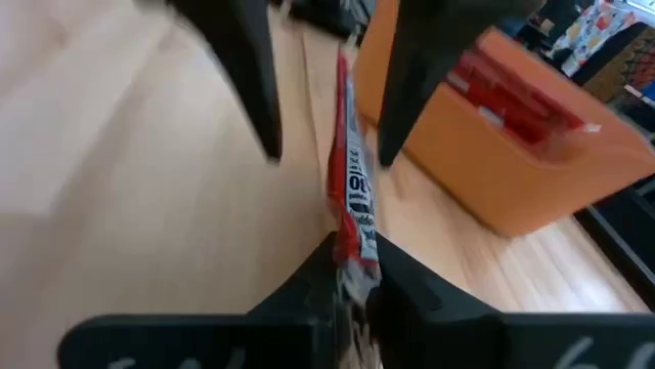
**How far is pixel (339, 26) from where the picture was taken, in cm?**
48 cm

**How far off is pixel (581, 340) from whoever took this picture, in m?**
0.04 m

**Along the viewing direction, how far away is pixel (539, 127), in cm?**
31 cm

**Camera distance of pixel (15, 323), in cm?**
11 cm

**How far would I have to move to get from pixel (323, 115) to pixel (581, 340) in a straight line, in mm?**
294 mm

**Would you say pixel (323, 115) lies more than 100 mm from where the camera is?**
Yes

